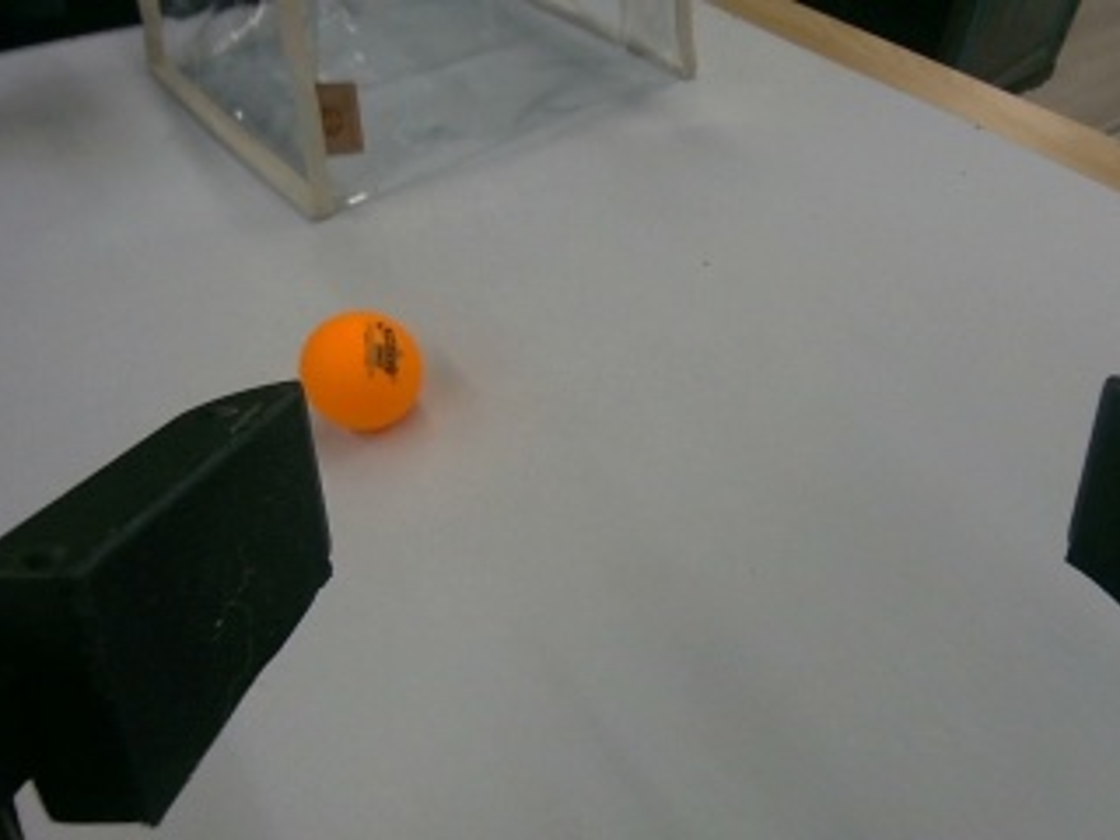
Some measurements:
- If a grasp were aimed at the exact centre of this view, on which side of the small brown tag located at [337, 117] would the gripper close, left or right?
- Right
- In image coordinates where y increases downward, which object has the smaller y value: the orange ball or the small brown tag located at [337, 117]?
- The small brown tag
